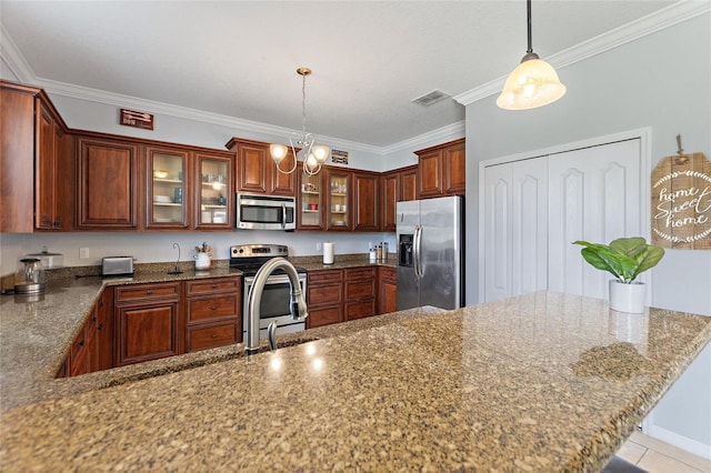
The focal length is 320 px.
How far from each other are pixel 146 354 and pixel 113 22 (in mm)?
2686

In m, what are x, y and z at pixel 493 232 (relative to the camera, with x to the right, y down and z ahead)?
(1.32, -0.04, 3.07)

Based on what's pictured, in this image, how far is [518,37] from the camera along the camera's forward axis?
7.54ft

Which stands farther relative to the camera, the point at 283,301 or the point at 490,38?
the point at 283,301

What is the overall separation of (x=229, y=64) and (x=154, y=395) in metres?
2.79

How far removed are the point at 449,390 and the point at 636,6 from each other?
2722 millimetres

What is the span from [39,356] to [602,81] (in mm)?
3574

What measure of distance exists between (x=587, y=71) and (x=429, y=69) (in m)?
1.19

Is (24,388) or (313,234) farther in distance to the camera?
(313,234)

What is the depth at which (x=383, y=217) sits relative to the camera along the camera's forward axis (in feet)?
16.2

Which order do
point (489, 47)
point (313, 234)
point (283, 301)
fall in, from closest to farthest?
point (489, 47) < point (283, 301) < point (313, 234)

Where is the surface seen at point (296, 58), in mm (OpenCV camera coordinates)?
(-479, -1436, 2584)

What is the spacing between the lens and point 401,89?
3129 mm

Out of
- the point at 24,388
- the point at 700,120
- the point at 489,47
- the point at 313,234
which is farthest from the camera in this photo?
the point at 313,234

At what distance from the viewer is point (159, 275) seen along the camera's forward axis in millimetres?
3256

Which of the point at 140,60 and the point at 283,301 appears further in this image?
the point at 283,301

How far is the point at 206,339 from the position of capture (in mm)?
3264

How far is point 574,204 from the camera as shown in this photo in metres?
2.51

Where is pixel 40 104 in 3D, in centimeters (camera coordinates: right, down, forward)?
(-207, -87, 211)

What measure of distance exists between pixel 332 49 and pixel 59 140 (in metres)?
2.40

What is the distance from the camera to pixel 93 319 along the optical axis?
7.50 ft

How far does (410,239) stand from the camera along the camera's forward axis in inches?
154

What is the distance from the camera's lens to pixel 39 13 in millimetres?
2068
